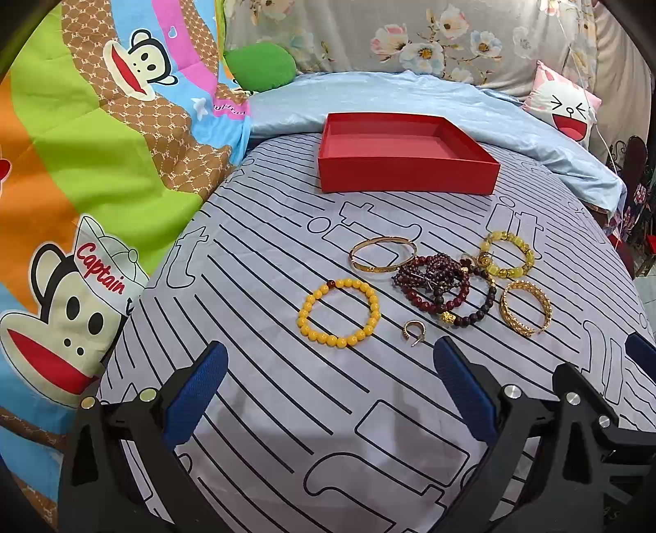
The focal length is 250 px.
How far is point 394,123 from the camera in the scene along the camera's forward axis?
43.9cm

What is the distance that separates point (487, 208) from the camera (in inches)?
10.82

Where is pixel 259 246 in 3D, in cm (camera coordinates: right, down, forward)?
(-7.2, -2.1, 25.7)

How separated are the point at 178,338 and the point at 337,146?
39.0 cm

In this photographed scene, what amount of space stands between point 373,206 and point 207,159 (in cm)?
31.3

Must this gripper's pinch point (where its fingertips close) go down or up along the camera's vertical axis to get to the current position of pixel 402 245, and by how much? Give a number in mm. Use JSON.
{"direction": "up", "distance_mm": 55}

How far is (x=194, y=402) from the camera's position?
0.075 m

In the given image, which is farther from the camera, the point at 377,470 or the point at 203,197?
the point at 203,197

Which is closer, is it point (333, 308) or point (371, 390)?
point (371, 390)

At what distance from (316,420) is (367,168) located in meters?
0.264

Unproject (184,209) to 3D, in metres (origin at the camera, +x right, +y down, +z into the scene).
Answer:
(-0.207, -0.082, 0.316)

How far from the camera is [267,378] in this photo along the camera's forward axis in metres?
0.164

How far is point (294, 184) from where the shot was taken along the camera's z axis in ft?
1.110

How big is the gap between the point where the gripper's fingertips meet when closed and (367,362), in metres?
0.057

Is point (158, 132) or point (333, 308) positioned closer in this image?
point (333, 308)

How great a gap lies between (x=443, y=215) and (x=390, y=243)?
8.4cm

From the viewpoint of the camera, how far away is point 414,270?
0.206 meters

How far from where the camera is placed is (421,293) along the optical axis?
0.203 metres

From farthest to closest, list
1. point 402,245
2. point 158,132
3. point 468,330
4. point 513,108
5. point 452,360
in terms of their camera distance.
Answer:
point 513,108
point 158,132
point 402,245
point 468,330
point 452,360

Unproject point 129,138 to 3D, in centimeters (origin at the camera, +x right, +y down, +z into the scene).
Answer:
(-27.6, -17.8, 23.6)

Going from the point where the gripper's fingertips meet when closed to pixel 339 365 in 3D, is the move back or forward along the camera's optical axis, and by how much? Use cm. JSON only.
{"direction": "forward", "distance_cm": 3.7}

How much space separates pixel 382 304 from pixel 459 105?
755 millimetres

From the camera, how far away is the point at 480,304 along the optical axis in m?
0.188

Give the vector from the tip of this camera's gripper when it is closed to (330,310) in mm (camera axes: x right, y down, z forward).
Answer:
(2, 1, 70)

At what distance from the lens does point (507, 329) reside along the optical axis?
168 mm

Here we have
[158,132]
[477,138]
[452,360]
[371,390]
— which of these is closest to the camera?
[452,360]

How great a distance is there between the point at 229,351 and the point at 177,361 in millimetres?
50
